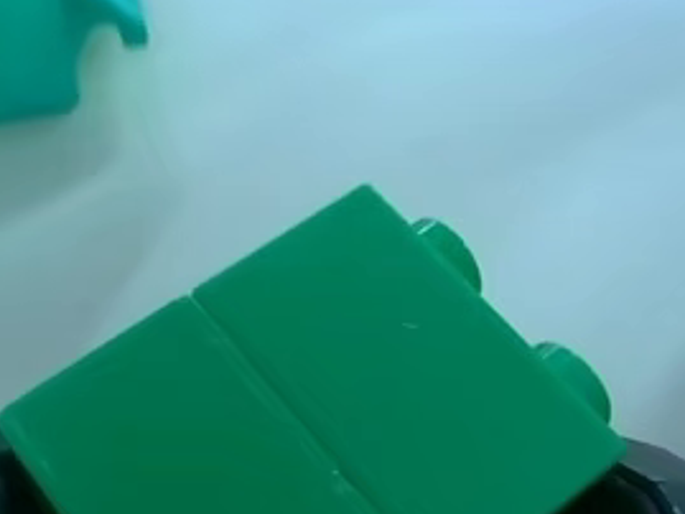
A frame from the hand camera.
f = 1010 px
[request] At what distance from the camera does point (176, 393) appear, in cm? No need to be exact. Answer in a sentence.
[reply] Measured from the camera, point (176, 393) is 8 centimetres away.
[request] Which is closest to the camera between point (327, 433) and point (80, 141)? Answer in a sentence.
[reply] Between point (327, 433) and point (80, 141), the one that comes first in depth is point (327, 433).
[request] camera to point (166, 82) distance pls
Answer in cm. No need to be exact. Answer in a sentence.
[reply] From the viewpoint of this photo, point (166, 82) is 35 centimetres away.
[request] Say the depth of point (617, 472). Answer in cm. No need to be exact. Answer in a sentence.
[reply] Along the camera's viewing axis, point (617, 472) is 9 centimetres out.
[request] Which sits in front relative to the camera, point (138, 255) or point (352, 413)? Answer in a sentence.
[reply] Of point (138, 255) and point (352, 413), the lower depth value goes to point (352, 413).
[request] What's the 3D distance point (138, 255) to point (352, 413), in cm? No need to be exact. Answer in a sentence.
[reply] Measured in 3D, the distance from point (138, 255) to point (352, 413) is 20 centimetres.
